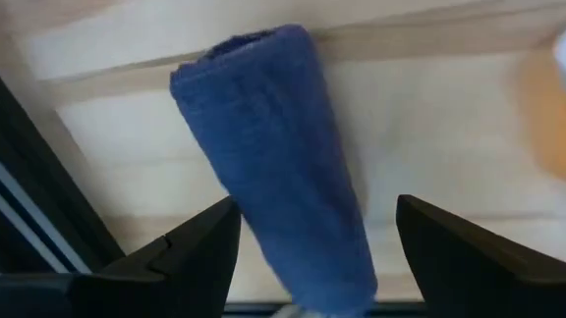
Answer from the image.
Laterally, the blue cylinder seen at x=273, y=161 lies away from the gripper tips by 1.5 centimeters to the left.
